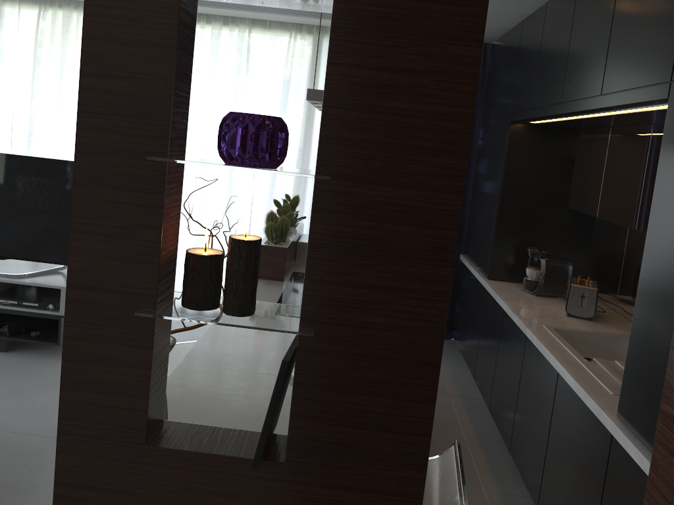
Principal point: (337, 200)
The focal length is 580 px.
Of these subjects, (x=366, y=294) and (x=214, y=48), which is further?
(x=214, y=48)

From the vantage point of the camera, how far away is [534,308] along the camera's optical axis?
3411 mm

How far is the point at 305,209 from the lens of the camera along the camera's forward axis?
16.9 feet

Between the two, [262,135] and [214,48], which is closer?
[262,135]

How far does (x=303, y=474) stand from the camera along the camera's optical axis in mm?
1129

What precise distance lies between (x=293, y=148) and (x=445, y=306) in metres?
4.10

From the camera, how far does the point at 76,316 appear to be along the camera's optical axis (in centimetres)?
112

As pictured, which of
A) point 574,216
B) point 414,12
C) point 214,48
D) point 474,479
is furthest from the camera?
point 214,48

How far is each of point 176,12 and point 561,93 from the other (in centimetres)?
241

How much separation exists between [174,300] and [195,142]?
4096 millimetres

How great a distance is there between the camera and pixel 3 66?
514 centimetres

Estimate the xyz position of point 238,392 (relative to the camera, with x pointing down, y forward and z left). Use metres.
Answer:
(0.63, 1.90, 0.32)

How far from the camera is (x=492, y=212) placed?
164 inches

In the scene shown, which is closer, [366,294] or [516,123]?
[366,294]

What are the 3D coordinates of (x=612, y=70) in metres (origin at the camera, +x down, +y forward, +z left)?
(-0.54, 2.38, -1.13)

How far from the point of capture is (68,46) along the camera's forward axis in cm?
509

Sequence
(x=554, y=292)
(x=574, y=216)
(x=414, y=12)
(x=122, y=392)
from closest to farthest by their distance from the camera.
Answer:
(x=414, y=12), (x=122, y=392), (x=554, y=292), (x=574, y=216)

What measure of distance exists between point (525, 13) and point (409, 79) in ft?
10.1

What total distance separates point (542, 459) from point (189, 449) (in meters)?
2.09

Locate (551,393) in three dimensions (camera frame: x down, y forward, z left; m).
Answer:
(0.88, 2.64, -0.98)

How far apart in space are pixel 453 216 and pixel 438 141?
0.14 m

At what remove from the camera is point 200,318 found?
3.57 feet

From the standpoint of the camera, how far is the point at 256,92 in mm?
5030
